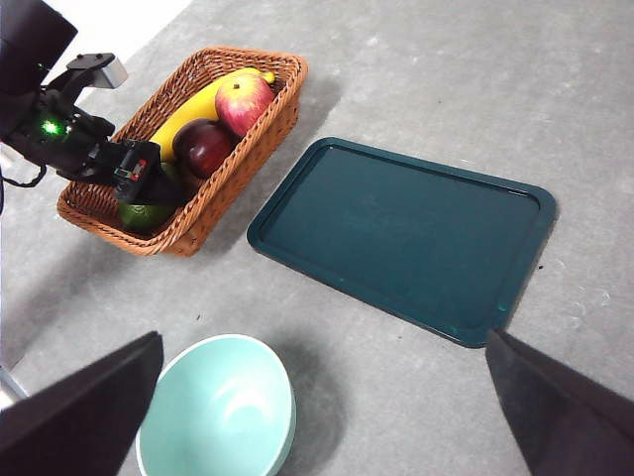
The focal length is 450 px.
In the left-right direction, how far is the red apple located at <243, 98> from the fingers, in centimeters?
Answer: left 9.1
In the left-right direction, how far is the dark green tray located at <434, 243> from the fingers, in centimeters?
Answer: right 9.9
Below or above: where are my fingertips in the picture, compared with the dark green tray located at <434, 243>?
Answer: below
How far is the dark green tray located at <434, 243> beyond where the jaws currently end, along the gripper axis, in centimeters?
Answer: 27.1
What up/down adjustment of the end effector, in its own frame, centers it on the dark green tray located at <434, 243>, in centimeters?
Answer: down 8.0
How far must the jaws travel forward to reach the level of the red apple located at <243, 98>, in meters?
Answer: 0.416
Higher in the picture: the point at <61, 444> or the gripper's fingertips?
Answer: the gripper's fingertips
